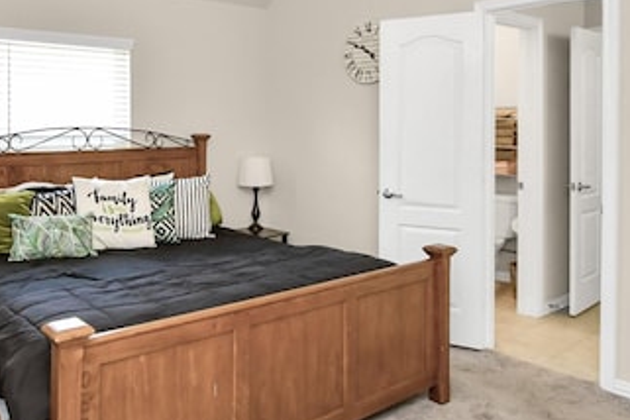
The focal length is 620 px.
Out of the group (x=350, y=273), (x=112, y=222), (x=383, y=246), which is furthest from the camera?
(x=383, y=246)

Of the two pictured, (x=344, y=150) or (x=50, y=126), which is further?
(x=344, y=150)

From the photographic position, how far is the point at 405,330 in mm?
3093

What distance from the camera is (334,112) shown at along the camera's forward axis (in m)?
4.69

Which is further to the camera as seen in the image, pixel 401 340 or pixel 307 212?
pixel 307 212

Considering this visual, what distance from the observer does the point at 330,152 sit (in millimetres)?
4751

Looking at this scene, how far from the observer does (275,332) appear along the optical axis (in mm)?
2477

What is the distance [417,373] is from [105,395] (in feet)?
5.45

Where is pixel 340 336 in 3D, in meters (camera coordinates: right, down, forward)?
(0.09, 0.52, 2.77)

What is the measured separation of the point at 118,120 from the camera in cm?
423

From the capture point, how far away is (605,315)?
141 inches

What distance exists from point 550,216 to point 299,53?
85.4 inches

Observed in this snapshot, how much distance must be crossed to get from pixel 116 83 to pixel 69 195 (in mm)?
1002

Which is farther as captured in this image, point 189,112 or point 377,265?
point 189,112

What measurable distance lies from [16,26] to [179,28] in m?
1.28

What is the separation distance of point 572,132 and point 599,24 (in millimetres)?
1110

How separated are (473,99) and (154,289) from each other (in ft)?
7.39

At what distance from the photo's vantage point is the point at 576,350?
420 cm

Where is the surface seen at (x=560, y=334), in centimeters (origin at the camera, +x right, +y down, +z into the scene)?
(152, 77, 449)

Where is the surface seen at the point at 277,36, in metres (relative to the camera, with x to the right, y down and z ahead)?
(-0.31, -1.43, 5.03)

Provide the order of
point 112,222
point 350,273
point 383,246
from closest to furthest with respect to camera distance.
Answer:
point 350,273, point 112,222, point 383,246

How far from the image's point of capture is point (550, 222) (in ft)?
16.0

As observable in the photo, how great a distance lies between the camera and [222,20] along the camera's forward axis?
4.80 metres
